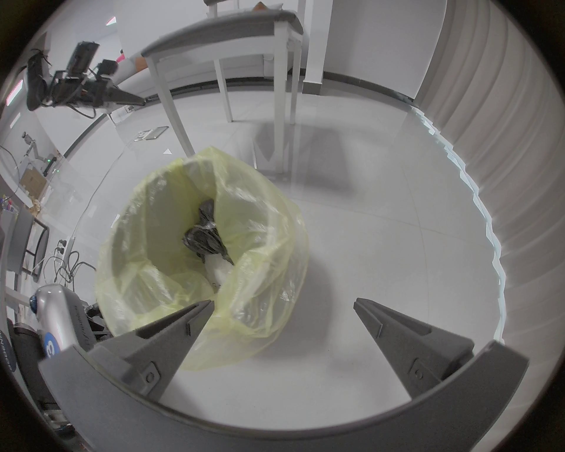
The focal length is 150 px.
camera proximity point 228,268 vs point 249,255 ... point 249,255
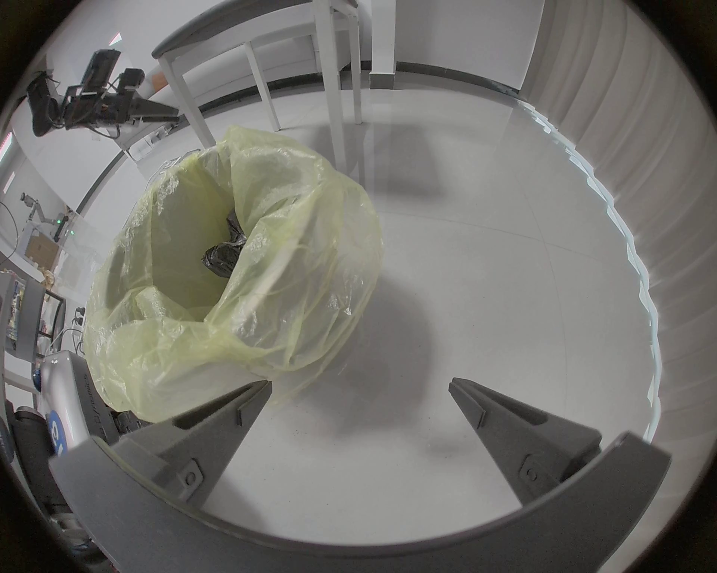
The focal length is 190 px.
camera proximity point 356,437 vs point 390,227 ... point 356,437
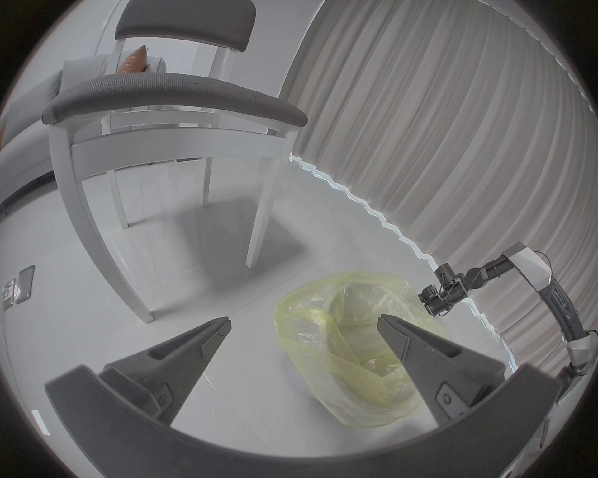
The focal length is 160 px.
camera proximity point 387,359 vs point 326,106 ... point 387,359
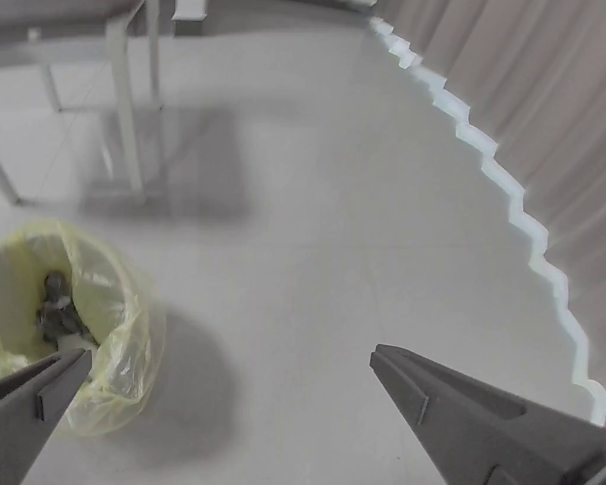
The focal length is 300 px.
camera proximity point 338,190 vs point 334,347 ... point 334,347
